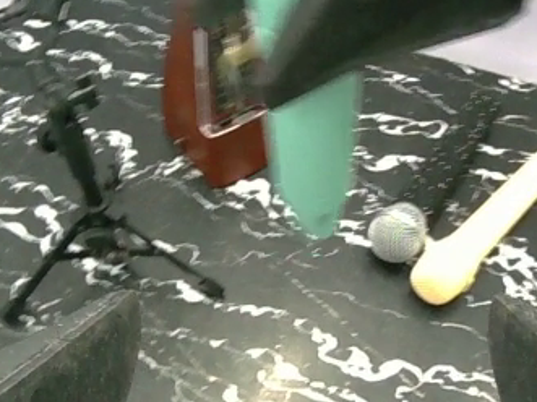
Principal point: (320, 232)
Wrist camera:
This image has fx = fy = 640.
[request] What move, in centimeters along the camera axes (x right, y down, z forward), would bring the gripper's fingertips exactly to the cream microphone?
[reply] [10.9, 1.5, 38.9]
